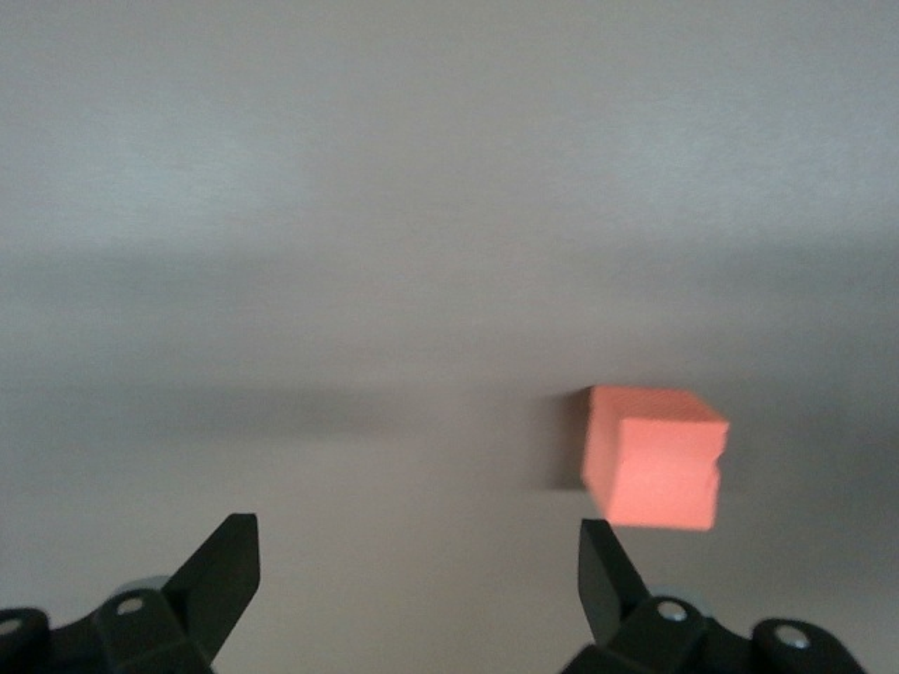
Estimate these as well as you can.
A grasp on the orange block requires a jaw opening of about 76mm.
